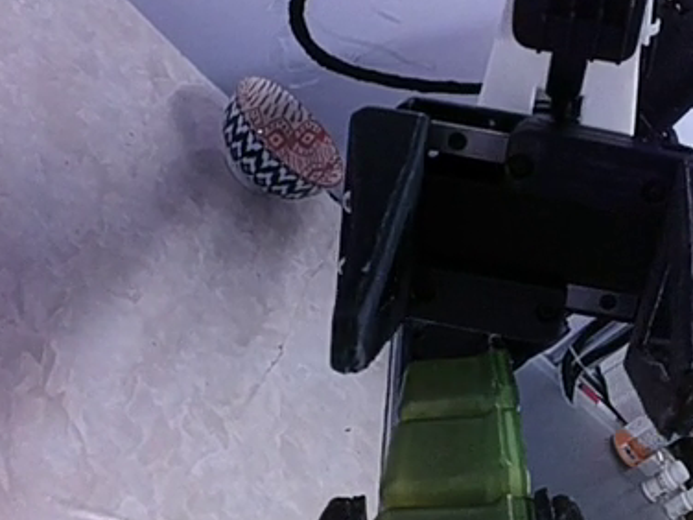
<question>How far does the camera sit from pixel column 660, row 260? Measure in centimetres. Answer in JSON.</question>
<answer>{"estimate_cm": 16.3}</answer>
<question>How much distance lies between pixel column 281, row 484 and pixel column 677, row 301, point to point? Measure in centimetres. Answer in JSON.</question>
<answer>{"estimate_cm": 27.0}</answer>
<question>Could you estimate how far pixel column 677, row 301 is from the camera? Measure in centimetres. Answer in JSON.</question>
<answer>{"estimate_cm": 14.2}</answer>
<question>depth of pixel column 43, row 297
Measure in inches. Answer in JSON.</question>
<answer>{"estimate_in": 12.2}</answer>
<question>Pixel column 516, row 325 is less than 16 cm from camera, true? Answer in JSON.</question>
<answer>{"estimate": false}</answer>
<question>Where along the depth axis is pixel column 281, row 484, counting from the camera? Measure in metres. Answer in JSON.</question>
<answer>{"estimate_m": 0.356}</answer>
